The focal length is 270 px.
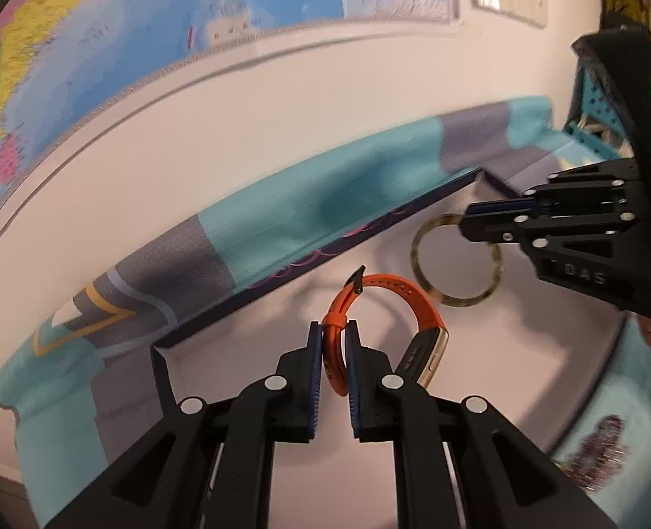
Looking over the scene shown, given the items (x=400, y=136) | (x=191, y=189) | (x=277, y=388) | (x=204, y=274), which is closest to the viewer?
(x=277, y=388)

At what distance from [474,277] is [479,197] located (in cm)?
9.3

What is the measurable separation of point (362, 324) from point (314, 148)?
0.149 meters

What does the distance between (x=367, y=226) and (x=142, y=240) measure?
0.579 feet

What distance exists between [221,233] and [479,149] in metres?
0.324

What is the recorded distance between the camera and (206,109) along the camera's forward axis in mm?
154

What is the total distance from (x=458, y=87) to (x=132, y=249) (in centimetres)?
37.2

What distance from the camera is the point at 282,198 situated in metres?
0.211

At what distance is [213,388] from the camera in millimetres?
152

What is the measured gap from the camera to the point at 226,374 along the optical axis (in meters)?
0.158

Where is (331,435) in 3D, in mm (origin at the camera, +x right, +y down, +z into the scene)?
(3, 95, 131)

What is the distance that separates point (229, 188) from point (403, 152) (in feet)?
0.537

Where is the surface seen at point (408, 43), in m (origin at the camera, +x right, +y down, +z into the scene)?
(0.076, -0.204, 0.183)

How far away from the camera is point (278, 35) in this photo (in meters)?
0.139

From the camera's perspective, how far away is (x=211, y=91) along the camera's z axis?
14.6 cm

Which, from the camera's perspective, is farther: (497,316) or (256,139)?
(256,139)

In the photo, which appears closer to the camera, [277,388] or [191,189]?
[277,388]

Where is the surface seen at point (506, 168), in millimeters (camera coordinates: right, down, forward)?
(206, -109, 248)

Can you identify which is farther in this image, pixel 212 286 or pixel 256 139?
pixel 212 286

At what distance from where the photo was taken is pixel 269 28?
132 millimetres

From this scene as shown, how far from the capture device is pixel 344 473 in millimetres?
117

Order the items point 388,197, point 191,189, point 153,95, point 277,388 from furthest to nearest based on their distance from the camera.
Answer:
point 388,197 → point 191,189 → point 153,95 → point 277,388

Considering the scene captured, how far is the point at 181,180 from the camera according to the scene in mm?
177
